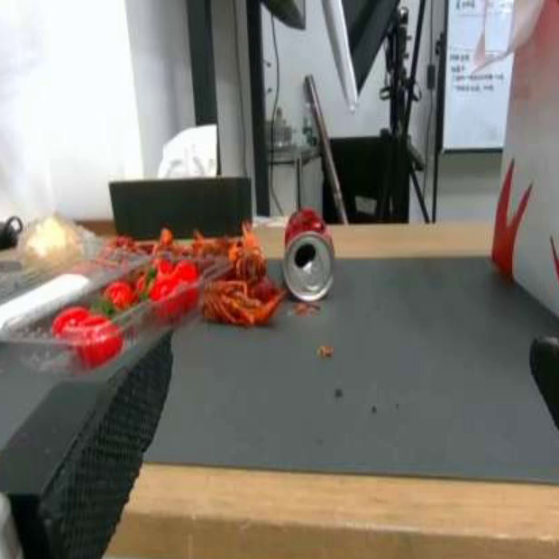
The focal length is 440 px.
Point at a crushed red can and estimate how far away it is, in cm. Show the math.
Position in the image: (310, 253)
Endpoints: (284, 255), (334, 255)
Size in pixels = 334 - 284 = 50 px
True size ≈ 5.2 cm
Depth = focal length · true size / size in pixels = 440 · 5.2 / 50 = 45.8 cm
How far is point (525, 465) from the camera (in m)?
0.221
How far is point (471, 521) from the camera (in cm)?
19.3
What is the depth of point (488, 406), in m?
0.268
